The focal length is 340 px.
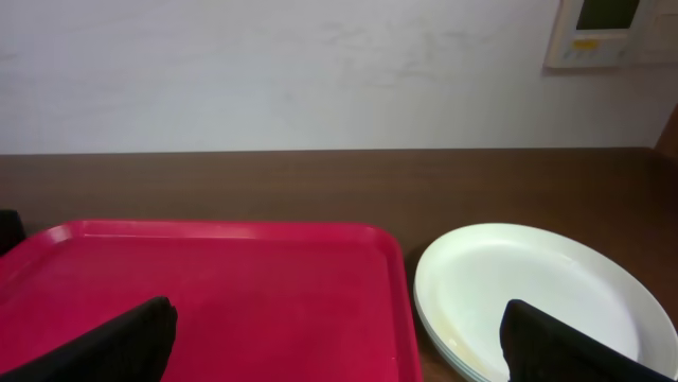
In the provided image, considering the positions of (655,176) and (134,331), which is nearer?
(134,331)

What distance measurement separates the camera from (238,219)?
44.0cm

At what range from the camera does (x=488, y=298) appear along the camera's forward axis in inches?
11.98

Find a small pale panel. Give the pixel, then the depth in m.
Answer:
(607, 31), 0.522 m

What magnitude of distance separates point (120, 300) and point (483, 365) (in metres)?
0.32

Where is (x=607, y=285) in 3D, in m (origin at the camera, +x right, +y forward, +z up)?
(0.238, 0.298, -0.084)

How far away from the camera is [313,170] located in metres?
0.56

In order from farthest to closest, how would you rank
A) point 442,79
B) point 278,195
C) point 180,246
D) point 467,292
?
point 442,79 > point 278,195 > point 180,246 > point 467,292

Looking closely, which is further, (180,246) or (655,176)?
(655,176)

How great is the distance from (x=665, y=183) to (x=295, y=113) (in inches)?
22.64

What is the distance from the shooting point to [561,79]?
22.22 inches

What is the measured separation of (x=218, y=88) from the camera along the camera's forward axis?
0.58 metres

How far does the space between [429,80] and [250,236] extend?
38.4 cm

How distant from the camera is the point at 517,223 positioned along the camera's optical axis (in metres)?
0.42

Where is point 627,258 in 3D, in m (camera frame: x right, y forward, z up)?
(0.308, 0.359, -0.072)

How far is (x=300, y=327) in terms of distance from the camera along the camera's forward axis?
0.29 metres

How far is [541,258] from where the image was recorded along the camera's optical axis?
33.9cm

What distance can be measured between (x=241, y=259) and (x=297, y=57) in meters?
0.34
